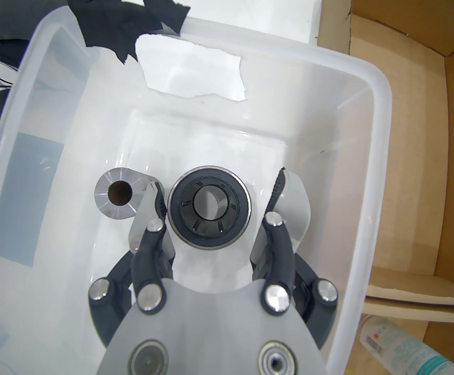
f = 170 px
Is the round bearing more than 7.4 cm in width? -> No
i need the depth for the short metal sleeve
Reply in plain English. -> 12.0 cm, roughly.
